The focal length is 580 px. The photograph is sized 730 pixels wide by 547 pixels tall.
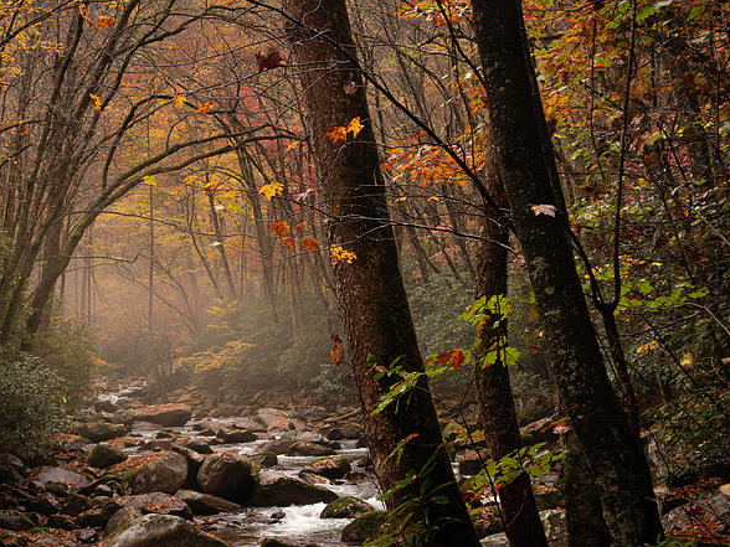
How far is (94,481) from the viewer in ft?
32.9

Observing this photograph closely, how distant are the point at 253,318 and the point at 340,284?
22.3m

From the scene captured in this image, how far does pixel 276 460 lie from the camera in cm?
1246

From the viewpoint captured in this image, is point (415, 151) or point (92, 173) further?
point (92, 173)

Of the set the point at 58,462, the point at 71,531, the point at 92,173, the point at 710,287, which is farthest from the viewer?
the point at 92,173

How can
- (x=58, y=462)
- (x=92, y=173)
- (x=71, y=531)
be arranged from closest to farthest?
(x=71, y=531)
(x=58, y=462)
(x=92, y=173)

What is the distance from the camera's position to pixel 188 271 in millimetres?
30190

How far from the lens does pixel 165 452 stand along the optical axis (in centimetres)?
1066

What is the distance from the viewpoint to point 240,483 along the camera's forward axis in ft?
33.1

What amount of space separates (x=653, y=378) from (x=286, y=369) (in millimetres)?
15053

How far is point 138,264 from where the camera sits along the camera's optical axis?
3550cm

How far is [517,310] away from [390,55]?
21.7 ft

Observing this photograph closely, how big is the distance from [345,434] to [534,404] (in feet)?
16.7

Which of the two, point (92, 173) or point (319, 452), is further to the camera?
point (92, 173)

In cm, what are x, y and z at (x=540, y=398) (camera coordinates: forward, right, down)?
(1294, 369, 271)

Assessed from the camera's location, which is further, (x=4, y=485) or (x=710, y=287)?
(x=4, y=485)

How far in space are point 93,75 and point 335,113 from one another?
32.5 feet

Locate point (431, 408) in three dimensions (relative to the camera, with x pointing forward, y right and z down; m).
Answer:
(3.28, 0.36, 0.76)

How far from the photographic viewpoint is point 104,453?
1174 cm

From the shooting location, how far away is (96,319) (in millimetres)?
35338

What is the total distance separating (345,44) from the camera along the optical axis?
11.9ft

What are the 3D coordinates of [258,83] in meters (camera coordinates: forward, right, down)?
(3.73, -0.69, -1.21)

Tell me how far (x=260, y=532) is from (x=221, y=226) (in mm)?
20397
